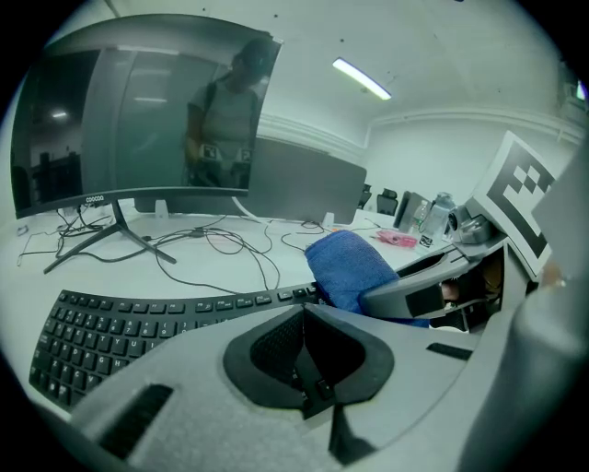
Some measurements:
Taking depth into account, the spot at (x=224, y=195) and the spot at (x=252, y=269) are 16 cm apart.
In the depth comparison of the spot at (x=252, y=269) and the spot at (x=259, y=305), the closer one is the spot at (x=259, y=305).
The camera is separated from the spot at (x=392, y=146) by 251 cm.
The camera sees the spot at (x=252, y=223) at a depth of 40 cm.
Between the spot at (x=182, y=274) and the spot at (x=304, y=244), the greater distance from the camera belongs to the spot at (x=304, y=244).
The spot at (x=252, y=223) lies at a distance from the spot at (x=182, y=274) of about 25 cm.
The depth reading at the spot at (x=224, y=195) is 25 cm.
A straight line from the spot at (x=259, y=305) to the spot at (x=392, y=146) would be 384 cm long.
